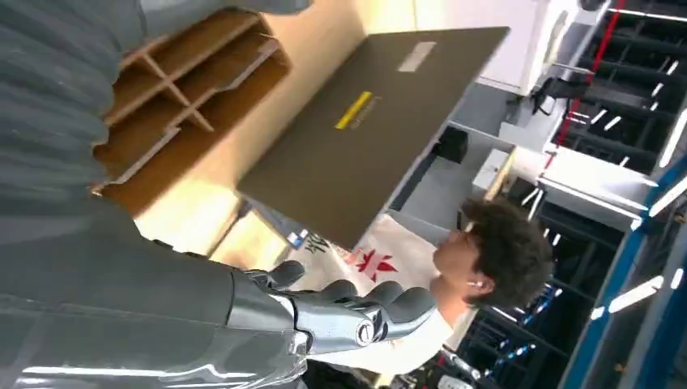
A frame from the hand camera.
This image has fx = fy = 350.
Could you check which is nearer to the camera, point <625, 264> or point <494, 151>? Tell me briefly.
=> Point <494, 151> sits closer.
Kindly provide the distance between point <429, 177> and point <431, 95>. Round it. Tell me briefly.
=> My estimate is 269 centimetres.
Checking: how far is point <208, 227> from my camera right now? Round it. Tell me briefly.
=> It's 51 centimetres away.
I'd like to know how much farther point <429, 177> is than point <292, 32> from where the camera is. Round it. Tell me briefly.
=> Roughly 256 centimetres.
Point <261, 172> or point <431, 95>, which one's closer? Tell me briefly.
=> Point <431, 95> sits closer.
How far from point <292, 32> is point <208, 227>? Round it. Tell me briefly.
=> 30 centimetres
